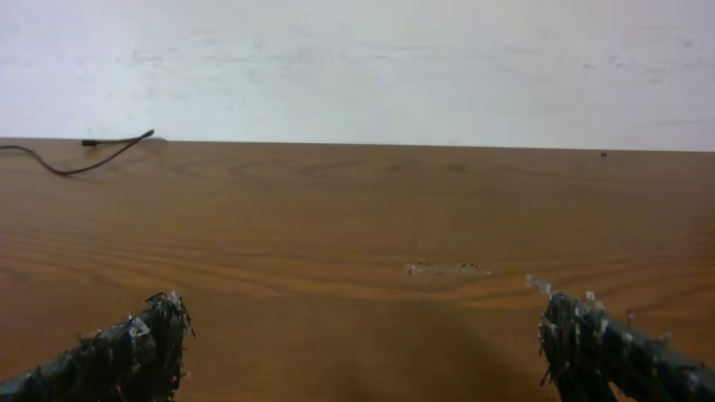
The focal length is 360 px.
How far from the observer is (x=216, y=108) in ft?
1.989

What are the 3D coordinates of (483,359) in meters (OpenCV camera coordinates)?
(0.097, 0.119, 0.270)

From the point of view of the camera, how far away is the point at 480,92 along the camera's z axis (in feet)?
1.802

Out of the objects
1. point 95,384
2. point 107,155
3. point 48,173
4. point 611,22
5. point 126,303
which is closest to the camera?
point 95,384

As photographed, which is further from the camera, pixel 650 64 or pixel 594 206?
pixel 650 64

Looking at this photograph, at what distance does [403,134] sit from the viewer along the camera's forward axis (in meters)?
0.596

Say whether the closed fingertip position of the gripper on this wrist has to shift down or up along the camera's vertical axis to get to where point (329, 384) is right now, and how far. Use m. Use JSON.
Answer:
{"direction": "down", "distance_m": 0.096}

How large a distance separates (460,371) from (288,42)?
1.603 feet

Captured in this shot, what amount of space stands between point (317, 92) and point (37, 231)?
406 millimetres

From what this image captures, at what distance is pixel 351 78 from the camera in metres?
0.559

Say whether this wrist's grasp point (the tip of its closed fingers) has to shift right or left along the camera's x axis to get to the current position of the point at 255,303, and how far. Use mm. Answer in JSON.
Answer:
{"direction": "left", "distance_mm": 87}

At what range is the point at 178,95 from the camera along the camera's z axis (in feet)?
1.974

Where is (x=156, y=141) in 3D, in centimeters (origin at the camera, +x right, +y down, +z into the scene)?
(-35.6, -10.5, 65.0)

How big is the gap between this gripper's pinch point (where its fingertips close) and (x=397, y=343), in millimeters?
206

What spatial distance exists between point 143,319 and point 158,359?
11 millimetres

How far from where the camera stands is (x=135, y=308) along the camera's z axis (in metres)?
0.316

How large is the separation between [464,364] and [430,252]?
0.417 feet

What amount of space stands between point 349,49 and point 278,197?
0.809 feet

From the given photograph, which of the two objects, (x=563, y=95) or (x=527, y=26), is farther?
(x=563, y=95)

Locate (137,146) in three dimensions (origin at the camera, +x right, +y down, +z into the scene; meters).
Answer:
(-0.377, -0.092, 0.628)

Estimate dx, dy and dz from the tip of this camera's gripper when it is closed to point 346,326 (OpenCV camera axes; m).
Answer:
(-0.006, 0.069, 0.202)

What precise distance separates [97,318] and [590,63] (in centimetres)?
66.5

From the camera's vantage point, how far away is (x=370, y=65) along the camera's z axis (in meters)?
0.547

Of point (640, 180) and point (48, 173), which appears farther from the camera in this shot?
point (48, 173)

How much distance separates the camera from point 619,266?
350mm

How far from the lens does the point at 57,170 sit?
55.2cm

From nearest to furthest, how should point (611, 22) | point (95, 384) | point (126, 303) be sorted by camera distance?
point (95, 384)
point (126, 303)
point (611, 22)
